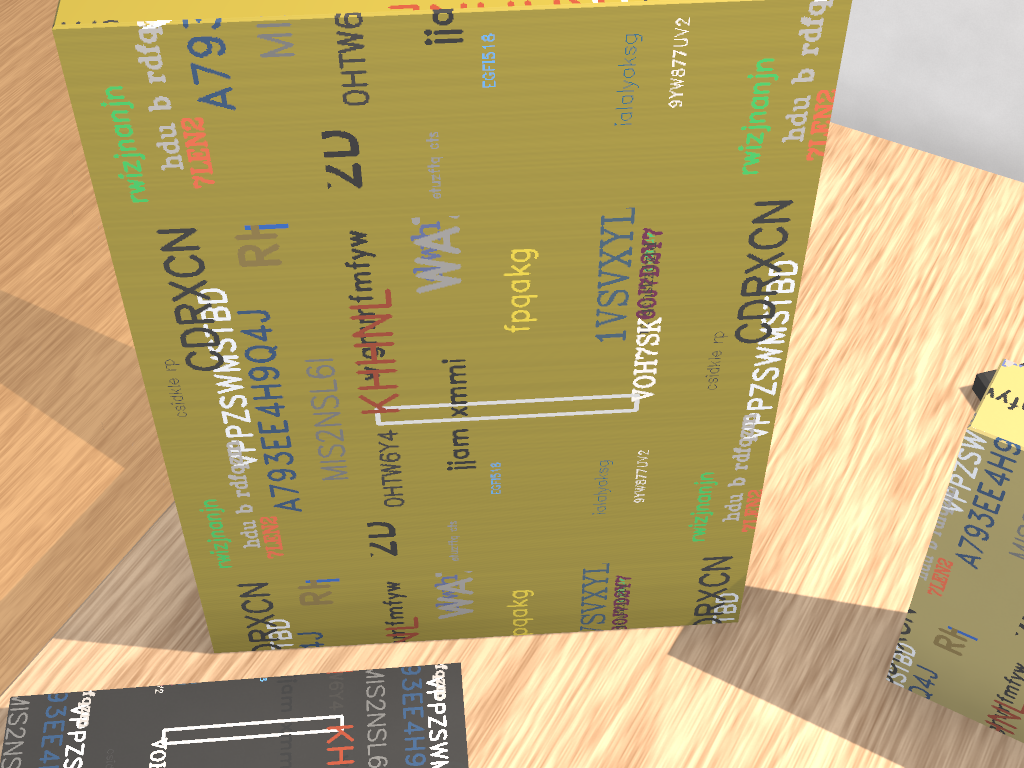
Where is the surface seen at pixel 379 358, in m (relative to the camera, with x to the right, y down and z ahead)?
(-0.043, -0.008, 0.498)

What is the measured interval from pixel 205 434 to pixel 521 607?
15.5 centimetres

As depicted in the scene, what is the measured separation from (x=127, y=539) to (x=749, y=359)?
4.277 feet

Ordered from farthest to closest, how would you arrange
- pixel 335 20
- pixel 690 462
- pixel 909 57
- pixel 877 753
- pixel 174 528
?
1. pixel 909 57
2. pixel 174 528
3. pixel 877 753
4. pixel 690 462
5. pixel 335 20

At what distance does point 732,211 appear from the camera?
46.2 centimetres

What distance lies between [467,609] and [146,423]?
1.28 m

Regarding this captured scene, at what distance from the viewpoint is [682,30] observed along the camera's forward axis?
41.4 cm

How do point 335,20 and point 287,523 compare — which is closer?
point 335,20

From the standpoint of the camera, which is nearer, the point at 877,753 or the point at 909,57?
the point at 877,753

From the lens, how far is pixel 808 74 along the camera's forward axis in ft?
1.40

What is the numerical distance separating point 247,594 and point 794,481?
244 millimetres

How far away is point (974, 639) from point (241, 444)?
0.896 ft

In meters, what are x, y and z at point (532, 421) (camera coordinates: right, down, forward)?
(0.007, 0.013, 0.526)

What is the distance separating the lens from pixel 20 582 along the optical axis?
166.0cm

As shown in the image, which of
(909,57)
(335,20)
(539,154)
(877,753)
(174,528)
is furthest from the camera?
(909,57)

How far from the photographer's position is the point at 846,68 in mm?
821

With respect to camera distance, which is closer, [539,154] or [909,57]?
[539,154]

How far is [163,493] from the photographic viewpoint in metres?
1.74

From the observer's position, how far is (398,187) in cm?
44.7

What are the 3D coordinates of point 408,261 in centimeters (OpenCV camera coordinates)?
(-3.1, -3.7, 46.8)

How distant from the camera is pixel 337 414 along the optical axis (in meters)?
0.52

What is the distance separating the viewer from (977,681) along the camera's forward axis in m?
0.58

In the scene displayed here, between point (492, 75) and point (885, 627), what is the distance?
0.31 meters
